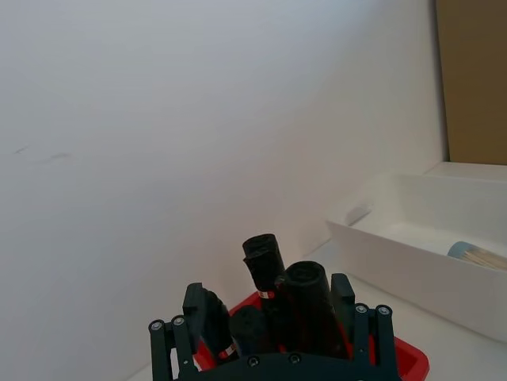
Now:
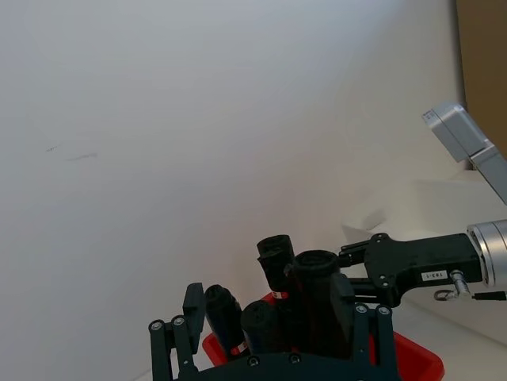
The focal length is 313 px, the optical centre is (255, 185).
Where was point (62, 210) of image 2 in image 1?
[35, 215]
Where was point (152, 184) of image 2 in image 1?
[131, 185]
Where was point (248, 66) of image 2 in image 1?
[229, 59]
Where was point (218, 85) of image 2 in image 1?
[198, 80]
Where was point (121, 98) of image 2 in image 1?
[95, 94]
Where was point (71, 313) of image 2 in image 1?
[49, 322]
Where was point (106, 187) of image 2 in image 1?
[82, 189]
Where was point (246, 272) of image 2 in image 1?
[231, 270]
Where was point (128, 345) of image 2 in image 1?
[112, 351]
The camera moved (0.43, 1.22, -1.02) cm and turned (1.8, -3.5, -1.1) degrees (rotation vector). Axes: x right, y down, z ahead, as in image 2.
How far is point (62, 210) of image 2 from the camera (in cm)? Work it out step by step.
Match in image 1: (35, 215)
Lens distortion: small
Corrected for the turn = (35, 215) rotated by (-1.8, 3.5, 1.1) degrees = (61, 220)
Shift in y = 220 − 210 = 10 px
Pixels from centre = 220 − 185 = 35 px
Depth = (focal length × move down − pixels from centre × move ahead) ÷ shift = (313 × 1.22 − 35 × (-1.02)) ÷ 10 = (381.86 − (-35.7)) ÷ 10 = 417.56 ÷ 10 = 41.8 cm
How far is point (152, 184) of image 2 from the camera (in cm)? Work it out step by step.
Match in image 1: (131, 185)
Lens distortion: small
Corrected for the turn = (131, 185) rotated by (-1.8, 3.5, 1.1) degrees = (153, 193)
Shift in y = 193 − 184 = 9 px, too small to triangulate
Depth ≈ 47.1 cm
